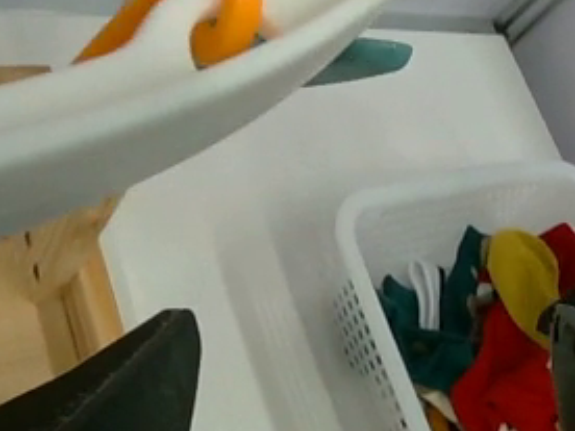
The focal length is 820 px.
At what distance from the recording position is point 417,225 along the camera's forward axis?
586 millimetres

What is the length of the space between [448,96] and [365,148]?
13.6 centimetres

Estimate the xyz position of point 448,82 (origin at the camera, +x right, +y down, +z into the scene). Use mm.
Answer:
(160, -132, 795)

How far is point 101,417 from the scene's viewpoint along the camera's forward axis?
4.04 inches

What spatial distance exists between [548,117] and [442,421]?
451 millimetres

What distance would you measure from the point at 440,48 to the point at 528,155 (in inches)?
5.45

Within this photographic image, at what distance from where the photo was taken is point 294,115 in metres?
0.683

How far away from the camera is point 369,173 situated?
2.260 feet

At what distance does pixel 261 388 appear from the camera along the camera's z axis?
0.553 m

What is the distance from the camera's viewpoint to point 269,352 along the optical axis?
56.8 centimetres

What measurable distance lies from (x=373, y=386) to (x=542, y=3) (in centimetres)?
52.3

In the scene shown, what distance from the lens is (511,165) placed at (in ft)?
2.010

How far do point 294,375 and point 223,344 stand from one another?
0.181 feet

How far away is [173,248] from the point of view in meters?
0.574

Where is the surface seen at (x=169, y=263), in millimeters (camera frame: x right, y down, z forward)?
(-79, 33, 568)

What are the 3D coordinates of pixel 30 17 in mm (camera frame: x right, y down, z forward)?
(-187, -145, 613)

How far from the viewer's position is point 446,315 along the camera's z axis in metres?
0.618

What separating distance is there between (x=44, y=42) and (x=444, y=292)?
0.351 m
